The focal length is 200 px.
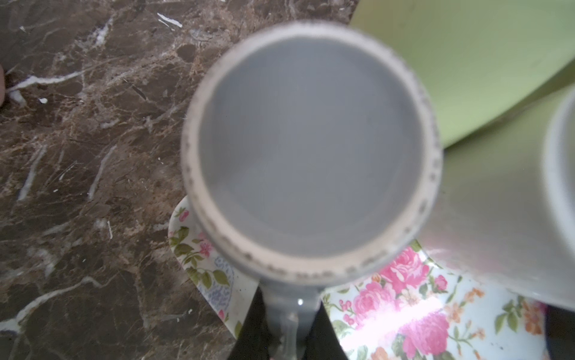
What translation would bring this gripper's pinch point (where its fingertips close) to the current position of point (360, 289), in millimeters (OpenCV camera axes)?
(49, 15, 36)

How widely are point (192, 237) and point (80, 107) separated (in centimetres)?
13.9

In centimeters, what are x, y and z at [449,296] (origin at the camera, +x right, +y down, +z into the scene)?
(10.5, 6.9, 12.8)

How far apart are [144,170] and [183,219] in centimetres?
5.0

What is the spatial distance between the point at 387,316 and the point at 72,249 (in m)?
0.221

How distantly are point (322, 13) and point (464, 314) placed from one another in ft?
0.758

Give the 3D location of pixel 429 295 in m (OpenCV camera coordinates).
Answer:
(0.092, 0.069, 0.128)

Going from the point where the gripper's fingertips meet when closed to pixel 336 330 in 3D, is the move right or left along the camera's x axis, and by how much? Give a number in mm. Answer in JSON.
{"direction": "right", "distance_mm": 33}

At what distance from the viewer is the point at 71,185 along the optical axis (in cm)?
15.2

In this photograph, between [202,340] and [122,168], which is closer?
[202,340]

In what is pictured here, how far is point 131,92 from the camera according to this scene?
164 millimetres

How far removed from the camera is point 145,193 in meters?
0.149

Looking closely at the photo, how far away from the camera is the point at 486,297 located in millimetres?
127

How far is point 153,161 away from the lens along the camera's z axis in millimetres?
153

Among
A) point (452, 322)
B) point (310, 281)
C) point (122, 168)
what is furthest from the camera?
point (122, 168)

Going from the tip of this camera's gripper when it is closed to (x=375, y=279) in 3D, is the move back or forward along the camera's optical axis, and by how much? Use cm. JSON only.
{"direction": "forward", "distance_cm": 3.7}

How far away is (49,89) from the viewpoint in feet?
0.546

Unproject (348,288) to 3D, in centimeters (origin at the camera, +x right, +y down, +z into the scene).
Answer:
(4.1, 6.6, 13.0)

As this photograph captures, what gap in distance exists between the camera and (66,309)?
0.138 metres

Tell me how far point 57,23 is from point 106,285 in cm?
21.6

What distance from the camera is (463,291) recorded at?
128mm

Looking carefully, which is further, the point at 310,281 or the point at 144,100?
the point at 144,100

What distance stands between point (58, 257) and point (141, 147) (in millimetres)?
92

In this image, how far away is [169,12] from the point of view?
176mm

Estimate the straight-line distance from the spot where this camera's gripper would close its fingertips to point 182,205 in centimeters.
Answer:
9.3

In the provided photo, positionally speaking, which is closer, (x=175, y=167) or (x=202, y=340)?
(x=202, y=340)

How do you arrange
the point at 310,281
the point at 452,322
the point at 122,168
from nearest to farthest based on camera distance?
the point at 310,281, the point at 452,322, the point at 122,168
